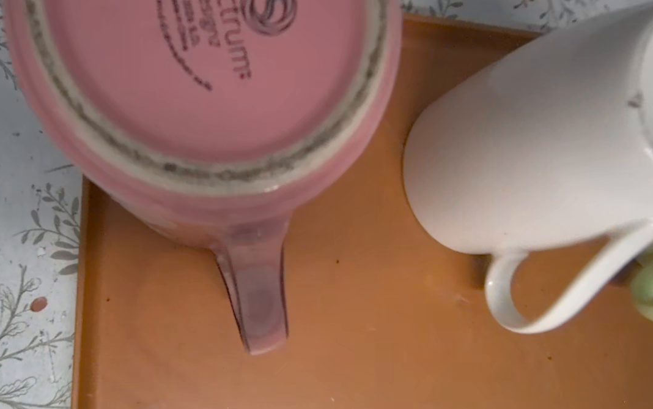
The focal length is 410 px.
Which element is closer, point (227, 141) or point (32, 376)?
point (227, 141)

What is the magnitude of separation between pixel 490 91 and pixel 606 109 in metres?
0.05

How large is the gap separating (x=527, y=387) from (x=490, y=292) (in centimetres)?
6.1

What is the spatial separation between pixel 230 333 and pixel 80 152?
130mm

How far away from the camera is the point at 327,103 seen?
9.1 cm

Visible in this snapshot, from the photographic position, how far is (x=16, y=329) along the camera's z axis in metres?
0.16

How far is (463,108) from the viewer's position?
191 mm

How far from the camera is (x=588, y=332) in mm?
248

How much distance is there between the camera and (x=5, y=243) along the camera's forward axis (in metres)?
0.16

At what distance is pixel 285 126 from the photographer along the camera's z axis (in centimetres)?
8.8

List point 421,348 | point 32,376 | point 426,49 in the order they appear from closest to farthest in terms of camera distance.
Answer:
1. point 32,376
2. point 421,348
3. point 426,49

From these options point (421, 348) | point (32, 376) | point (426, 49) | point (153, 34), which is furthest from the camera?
point (426, 49)

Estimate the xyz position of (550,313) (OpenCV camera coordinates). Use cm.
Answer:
(9.0, 4.3, 18.4)

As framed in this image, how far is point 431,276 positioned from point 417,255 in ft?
0.04

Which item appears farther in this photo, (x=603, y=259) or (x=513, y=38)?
(x=513, y=38)

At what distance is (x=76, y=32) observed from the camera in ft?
0.25

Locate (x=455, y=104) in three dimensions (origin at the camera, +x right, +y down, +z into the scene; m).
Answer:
(0.054, -0.039, 0.200)

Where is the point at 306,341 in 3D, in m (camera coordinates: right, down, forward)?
(-0.011, 0.064, 0.199)

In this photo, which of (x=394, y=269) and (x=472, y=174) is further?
(x=394, y=269)

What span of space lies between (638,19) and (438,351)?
0.15 m

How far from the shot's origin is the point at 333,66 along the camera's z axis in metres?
0.09

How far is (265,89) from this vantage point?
0.290ft

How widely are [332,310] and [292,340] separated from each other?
0.02 metres
